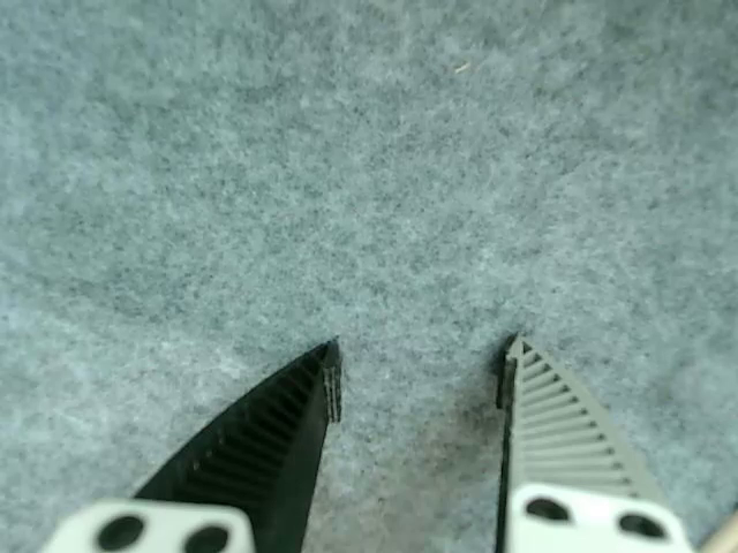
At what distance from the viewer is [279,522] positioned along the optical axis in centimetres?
8.2

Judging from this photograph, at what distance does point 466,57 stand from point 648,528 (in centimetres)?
8.7

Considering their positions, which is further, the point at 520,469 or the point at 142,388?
the point at 142,388

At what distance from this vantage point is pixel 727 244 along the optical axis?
0.12 meters

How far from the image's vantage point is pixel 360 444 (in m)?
0.12

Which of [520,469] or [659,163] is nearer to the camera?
[520,469]

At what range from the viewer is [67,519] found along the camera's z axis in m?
0.13

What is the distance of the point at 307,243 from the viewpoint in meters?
0.11

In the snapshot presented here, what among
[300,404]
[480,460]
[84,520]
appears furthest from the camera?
[480,460]

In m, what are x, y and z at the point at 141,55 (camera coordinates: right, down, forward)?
(-0.045, -0.044, 0.103)

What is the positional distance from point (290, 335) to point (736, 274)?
0.10m

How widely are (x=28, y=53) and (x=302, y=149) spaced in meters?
0.06

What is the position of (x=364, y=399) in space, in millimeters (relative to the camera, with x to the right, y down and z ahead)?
(-1, 28, 121)

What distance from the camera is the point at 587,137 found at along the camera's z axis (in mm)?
109

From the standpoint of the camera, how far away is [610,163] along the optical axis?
0.11 meters

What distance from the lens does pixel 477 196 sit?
0.11m

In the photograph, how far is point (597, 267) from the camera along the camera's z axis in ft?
0.38

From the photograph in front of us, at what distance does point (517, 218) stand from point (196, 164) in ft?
0.23

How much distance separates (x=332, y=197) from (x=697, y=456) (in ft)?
0.35

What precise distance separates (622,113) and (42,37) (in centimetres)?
11.7

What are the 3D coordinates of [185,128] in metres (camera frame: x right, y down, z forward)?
(-0.037, -0.031, 0.106)

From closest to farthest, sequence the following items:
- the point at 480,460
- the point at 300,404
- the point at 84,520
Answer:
the point at 84,520
the point at 300,404
the point at 480,460

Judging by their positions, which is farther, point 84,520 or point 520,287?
point 520,287
